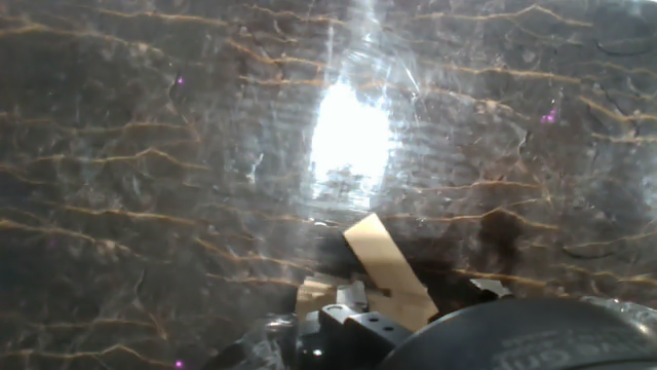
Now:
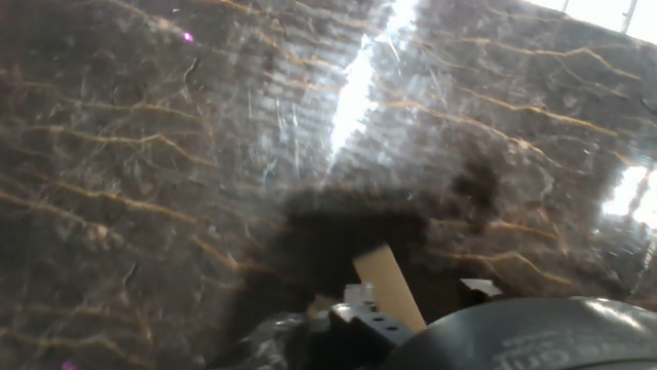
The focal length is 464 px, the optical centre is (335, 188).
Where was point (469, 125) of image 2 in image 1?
[438, 94]
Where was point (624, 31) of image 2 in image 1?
out of view
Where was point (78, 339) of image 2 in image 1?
[100, 351]
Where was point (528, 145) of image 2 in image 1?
[495, 104]
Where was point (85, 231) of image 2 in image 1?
[95, 247]
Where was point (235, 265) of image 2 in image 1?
[237, 258]
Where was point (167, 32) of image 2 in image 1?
[147, 54]
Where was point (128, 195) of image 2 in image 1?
[130, 208]
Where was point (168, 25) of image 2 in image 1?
[147, 48]
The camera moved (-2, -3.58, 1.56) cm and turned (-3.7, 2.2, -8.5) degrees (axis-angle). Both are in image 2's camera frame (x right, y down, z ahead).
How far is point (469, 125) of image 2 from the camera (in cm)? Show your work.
In image 1: (438, 94)
Lens distortion: small
With the camera's turn undone = (438, 94) rotated by (3.7, -2.2, 8.5) degrees = (436, 79)
Parallax in y = 79 - 125 = -46 px
Pixels from centre = 79 - 188 = -109 px
Depth = (focal length · move down - pixels from centre · move ahead) / parallax = (464 · (-3.58) - (-109) · 1.56) / (-46) = (-1661.12 - (-170.04)) / (-46) = -1491.08 / (-46) = 32.4 cm
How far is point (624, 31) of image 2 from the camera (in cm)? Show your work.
In image 1: out of view, so can't triangulate
Depth by eye ≈ 31.6 cm
